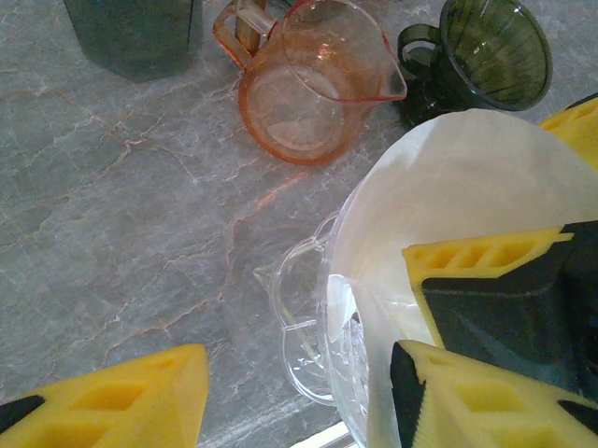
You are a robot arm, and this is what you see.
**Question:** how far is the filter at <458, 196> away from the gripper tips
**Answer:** 3.0 inches

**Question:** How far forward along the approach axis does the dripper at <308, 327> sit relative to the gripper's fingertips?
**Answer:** 5.8 inches

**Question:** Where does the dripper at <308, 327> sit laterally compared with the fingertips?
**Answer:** 0.3 inches right

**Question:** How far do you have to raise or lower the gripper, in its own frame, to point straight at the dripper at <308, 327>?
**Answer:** 4.7 inches down

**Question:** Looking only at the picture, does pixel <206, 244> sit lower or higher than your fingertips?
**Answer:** higher

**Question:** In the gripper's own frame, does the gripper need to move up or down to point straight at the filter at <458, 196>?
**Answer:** up

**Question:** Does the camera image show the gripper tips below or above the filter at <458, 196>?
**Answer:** below

